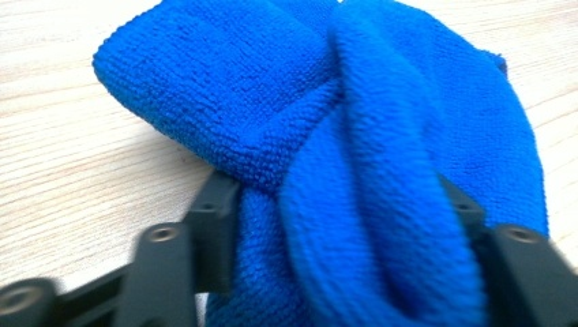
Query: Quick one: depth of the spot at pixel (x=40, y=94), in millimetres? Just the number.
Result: 133
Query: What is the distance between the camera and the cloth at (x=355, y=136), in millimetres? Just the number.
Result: 72
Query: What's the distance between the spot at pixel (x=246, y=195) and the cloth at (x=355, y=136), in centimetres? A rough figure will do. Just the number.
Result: 3
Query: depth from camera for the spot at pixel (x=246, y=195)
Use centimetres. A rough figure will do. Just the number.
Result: 8
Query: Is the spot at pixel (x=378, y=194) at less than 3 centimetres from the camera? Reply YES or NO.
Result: NO
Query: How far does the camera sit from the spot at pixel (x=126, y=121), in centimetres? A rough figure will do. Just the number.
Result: 13
